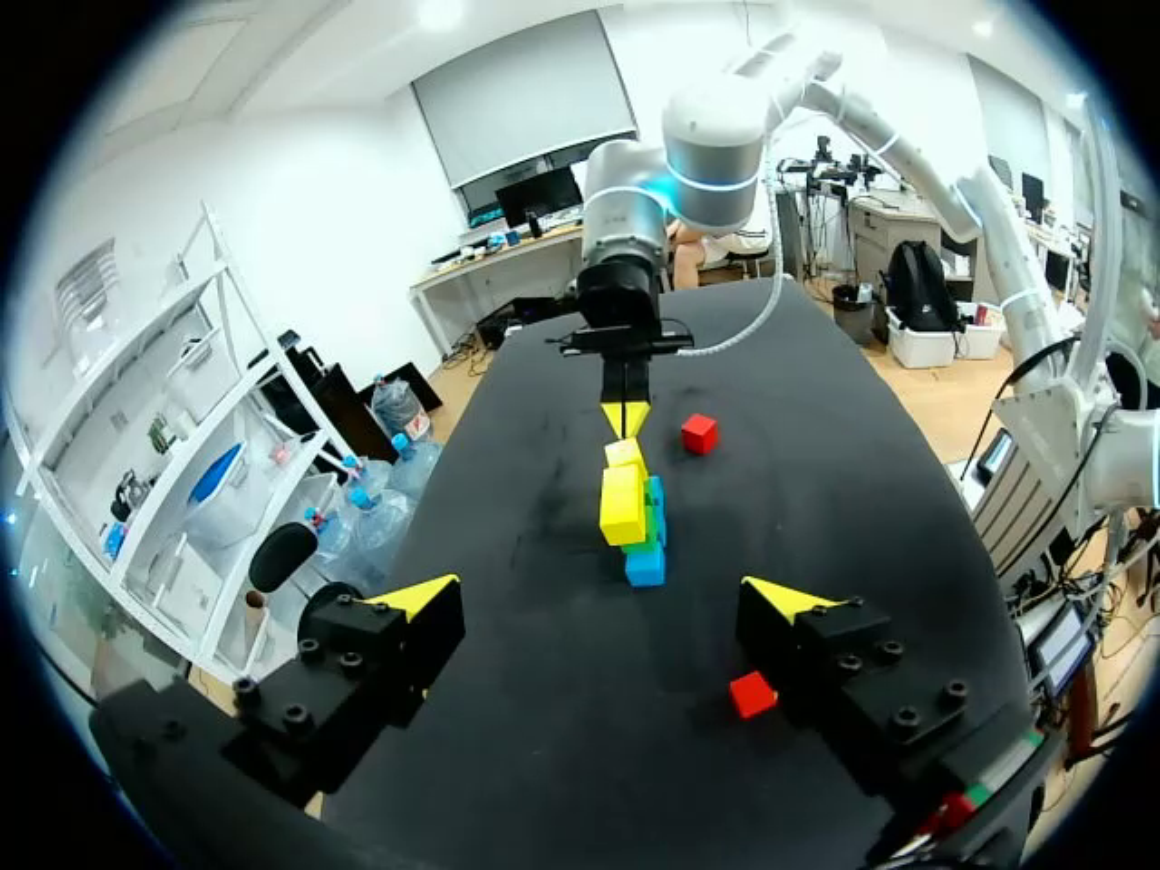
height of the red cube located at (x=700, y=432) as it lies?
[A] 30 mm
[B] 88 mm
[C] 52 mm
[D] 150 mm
A
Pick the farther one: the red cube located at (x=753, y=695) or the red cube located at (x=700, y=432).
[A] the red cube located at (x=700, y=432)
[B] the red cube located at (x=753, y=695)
A
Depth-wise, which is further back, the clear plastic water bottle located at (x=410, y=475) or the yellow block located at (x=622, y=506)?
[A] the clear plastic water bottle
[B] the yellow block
A
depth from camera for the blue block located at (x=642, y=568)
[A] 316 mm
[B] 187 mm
A
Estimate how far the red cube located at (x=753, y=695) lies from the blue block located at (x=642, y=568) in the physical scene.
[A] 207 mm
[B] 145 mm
B
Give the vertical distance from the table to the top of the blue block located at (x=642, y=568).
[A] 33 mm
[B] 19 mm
A
